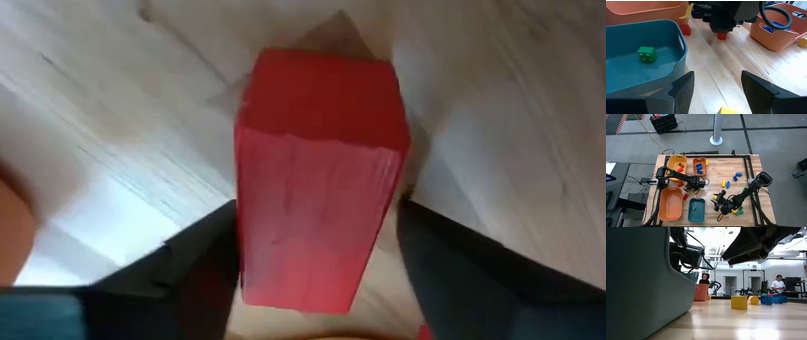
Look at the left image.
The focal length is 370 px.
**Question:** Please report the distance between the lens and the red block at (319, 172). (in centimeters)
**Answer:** 7.2 centimeters or so.

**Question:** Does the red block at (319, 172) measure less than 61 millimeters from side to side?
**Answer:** Yes.

